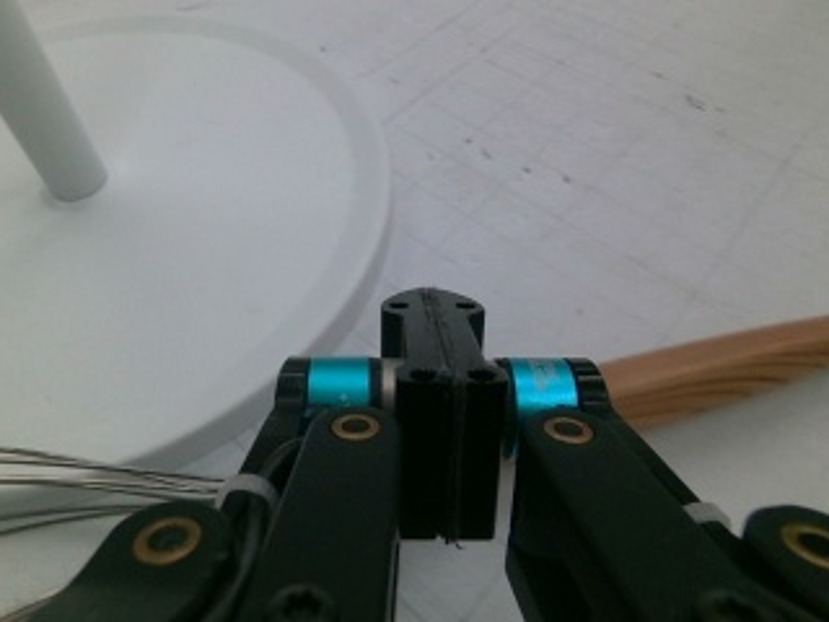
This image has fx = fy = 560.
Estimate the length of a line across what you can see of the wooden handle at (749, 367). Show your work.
Real size: about 1.6 cm
Opposite edges: (742, 333), (755, 391)
Size in pixels = sqrt((755 - 742)^2 + (391 - 333)^2) = 59 px
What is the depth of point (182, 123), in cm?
20.5
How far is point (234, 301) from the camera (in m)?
0.160
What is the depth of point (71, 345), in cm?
15.3
